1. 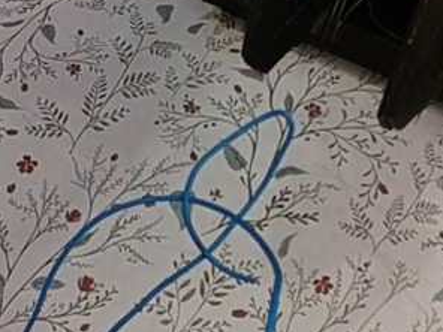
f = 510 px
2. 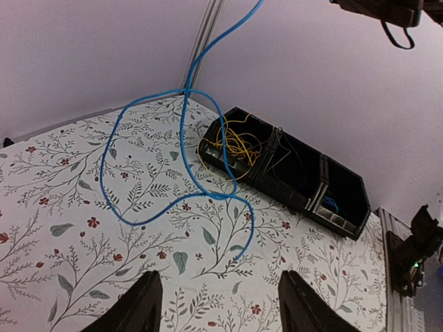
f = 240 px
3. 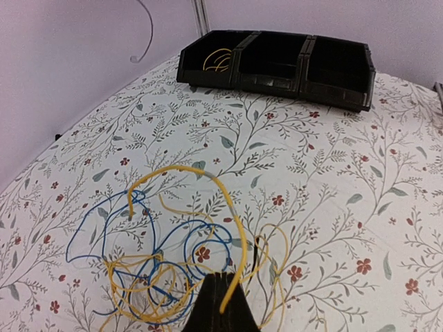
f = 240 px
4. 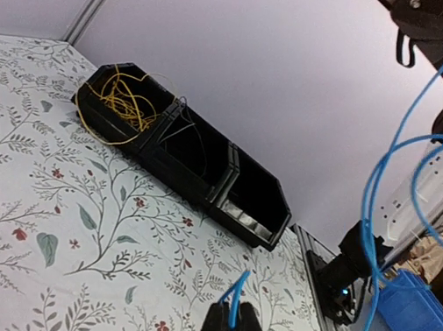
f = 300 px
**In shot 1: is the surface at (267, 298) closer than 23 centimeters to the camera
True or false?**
false

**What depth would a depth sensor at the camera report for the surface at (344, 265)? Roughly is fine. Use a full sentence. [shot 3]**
As far as I can tell, the surface at (344, 265) is 20 centimeters from the camera.

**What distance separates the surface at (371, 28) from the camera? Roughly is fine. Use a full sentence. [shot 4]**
From the lens, the surface at (371, 28) is about 58 centimeters away.

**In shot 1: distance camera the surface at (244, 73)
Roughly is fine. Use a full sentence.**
The camera sees the surface at (244, 73) at a depth of 46 centimeters.

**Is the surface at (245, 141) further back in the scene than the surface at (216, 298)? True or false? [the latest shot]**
true

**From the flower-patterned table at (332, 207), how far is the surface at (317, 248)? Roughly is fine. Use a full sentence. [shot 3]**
The distance separating the flower-patterned table at (332, 207) and the surface at (317, 248) is roughly 5 centimeters.

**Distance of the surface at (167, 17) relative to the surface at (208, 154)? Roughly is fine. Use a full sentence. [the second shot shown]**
The straight-line distance between the surface at (208, 154) and the surface at (167, 17) is 38 centimeters.

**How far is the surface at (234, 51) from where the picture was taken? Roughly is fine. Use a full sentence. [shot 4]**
The distance between the lens and the surface at (234, 51) is 63 centimeters.

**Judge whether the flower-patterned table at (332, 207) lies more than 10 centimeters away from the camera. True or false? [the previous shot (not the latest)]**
true

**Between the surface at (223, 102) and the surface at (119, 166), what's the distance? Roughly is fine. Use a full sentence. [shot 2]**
Measured point to point, the surface at (223, 102) and the surface at (119, 166) are 45 centimeters apart.

